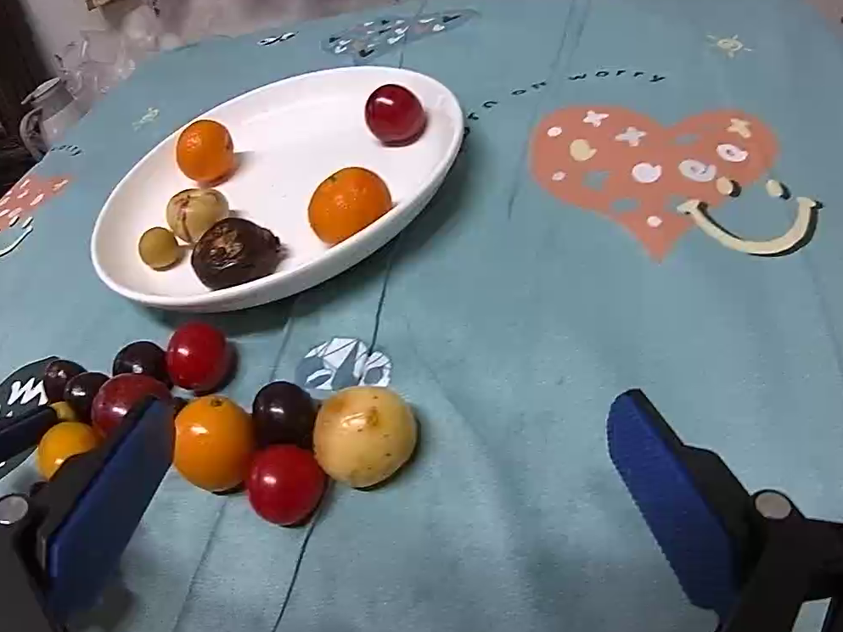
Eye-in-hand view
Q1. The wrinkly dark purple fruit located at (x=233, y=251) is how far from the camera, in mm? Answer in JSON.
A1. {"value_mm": 262}

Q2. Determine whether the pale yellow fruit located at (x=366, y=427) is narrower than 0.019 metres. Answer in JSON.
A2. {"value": false}

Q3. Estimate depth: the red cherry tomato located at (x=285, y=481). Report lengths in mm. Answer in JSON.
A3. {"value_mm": 170}

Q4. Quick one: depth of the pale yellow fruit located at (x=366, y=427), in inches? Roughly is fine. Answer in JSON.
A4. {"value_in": 7}

